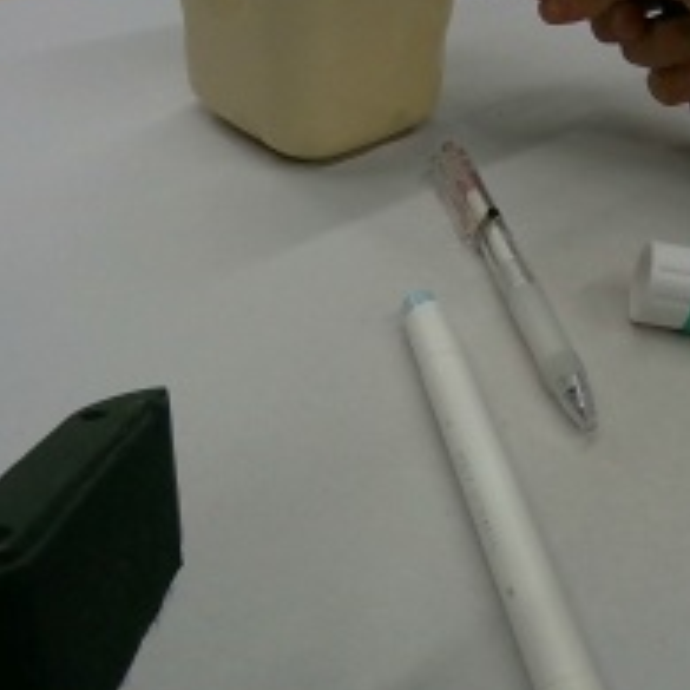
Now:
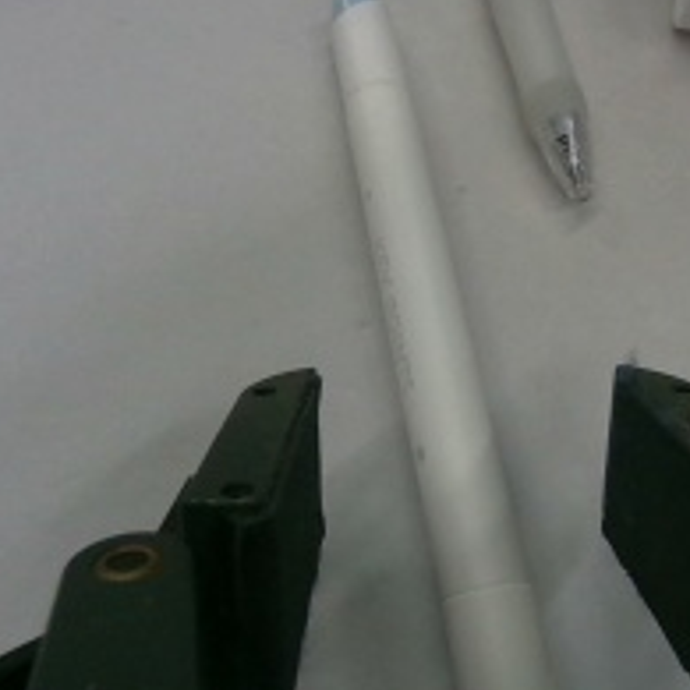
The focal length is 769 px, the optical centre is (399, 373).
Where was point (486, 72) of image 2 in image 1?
[510, 347]
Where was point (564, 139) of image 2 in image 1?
[573, 390]
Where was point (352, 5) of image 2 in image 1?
[419, 303]
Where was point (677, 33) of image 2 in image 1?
[634, 325]
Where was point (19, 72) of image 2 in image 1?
[184, 341]
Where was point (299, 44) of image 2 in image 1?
[379, 327]
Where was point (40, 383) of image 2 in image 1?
[222, 550]
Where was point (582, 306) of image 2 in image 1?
[600, 498]
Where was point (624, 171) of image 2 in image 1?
[614, 411]
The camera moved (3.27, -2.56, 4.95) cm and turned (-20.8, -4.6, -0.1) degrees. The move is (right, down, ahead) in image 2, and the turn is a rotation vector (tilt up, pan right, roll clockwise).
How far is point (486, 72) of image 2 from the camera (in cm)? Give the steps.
In image 1: (510, 347)
Lens distortion: small
Without the rotation = (510, 347) rotated by (20.8, 4.6, 0.1) degrees = (587, 48)
Parallax in x = 587 - 486 = 101 px
Pixels from centre = 587 - 399 = 188 px
Depth = (focal length * move right - pixels from centre * move ahead) / parallax = (769 * 3.27 - 188 * 4.95) / 101 = (2514.63 - 930.6) / 101 = 1584.03 / 101 = 15.7 cm
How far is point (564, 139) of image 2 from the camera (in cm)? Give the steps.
In image 1: (573, 390)
Lens distortion: small
Without the rotation = (573, 390) rotated by (20.8, 4.6, 0.1) degrees = (653, 97)
Parallax in x = 653 - 564 = 89 px
Pixels from centre = 653 - 399 = 254 px
Depth = (focal length * move right - pixels from centre * move ahead) / parallax = (769 * 3.27 - 254 * 4.95) / 89 = (2514.63 - 1257.3) / 89 = 1257.33 / 89 = 14.1 cm
